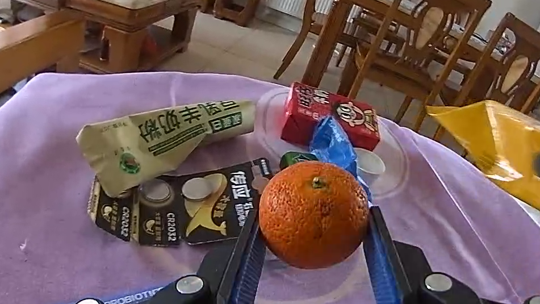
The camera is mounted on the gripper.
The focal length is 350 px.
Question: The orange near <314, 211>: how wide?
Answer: 33 mm

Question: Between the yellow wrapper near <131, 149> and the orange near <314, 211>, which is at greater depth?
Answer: the yellow wrapper

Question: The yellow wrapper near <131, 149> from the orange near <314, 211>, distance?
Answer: 158 mm

